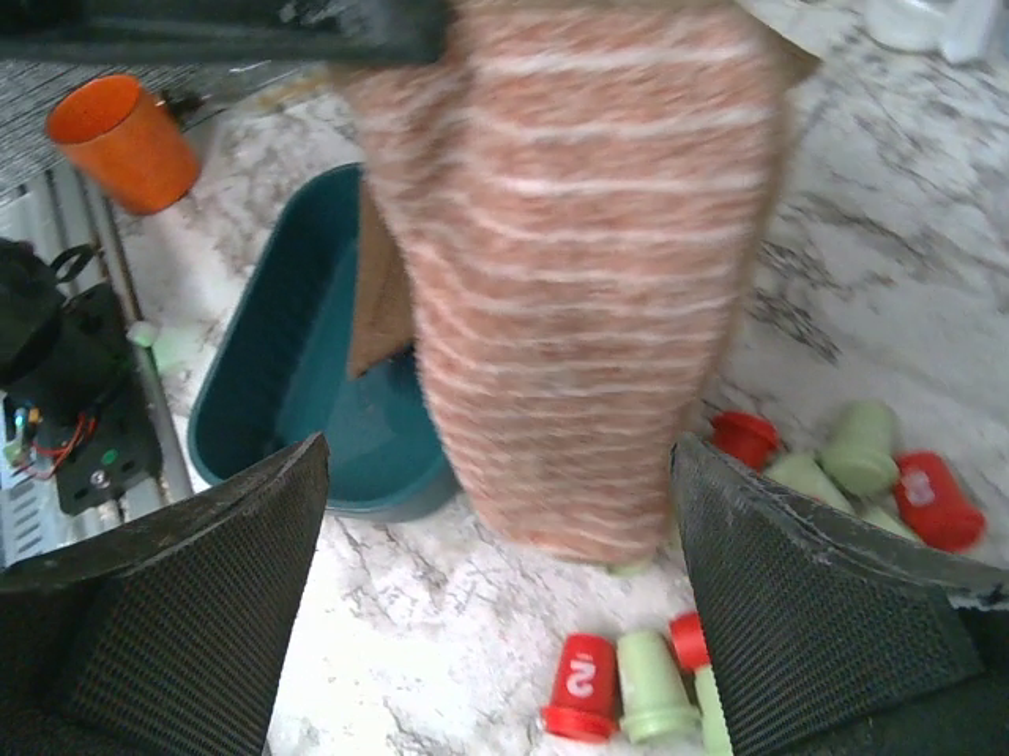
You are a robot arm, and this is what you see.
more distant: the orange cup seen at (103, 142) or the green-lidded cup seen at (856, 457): the orange cup
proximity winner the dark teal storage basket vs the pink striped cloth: the pink striped cloth
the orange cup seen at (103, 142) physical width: 8.0 centimeters
